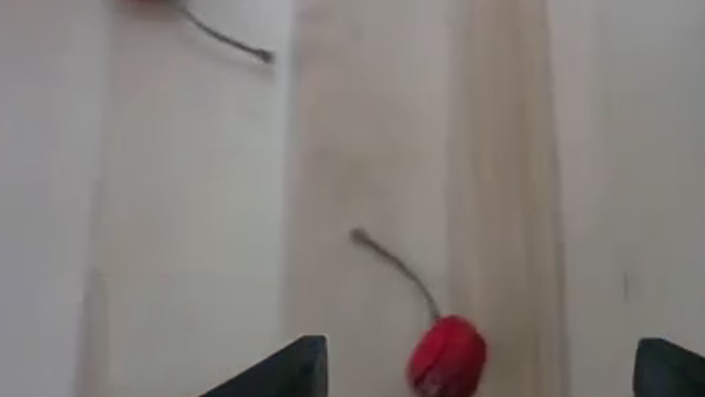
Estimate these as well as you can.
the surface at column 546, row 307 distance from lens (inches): 6.5
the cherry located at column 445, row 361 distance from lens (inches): 5.7
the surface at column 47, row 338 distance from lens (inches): 6.0
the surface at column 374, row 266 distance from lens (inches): 6.5
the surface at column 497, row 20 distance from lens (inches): 7.3
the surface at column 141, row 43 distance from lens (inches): 6.8
